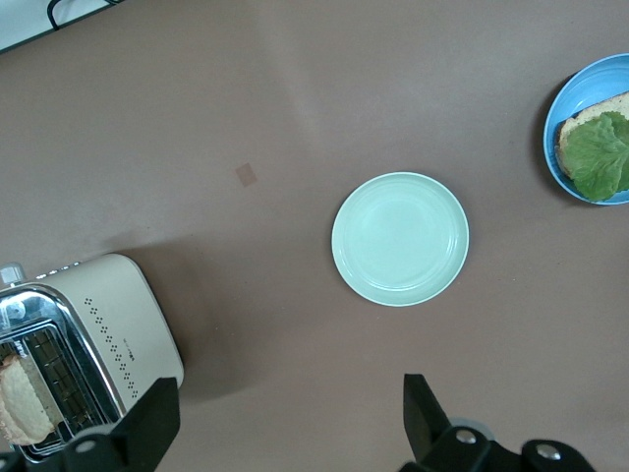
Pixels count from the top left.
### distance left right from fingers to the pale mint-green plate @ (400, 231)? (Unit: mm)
133 mm to the right

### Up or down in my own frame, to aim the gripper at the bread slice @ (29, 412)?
down

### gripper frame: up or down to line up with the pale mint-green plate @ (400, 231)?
up

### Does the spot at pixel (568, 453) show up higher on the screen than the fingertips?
no

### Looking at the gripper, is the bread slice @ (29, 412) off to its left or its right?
left

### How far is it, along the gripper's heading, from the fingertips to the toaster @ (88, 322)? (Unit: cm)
approximately 28.0 cm

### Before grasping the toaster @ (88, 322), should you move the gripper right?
no

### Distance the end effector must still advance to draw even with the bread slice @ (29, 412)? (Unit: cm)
approximately 25.2 cm

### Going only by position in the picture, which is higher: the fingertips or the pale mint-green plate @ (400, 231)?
the pale mint-green plate @ (400, 231)

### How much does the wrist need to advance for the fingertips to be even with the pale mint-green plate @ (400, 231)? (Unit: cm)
approximately 40.9 cm

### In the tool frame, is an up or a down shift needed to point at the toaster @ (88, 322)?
down

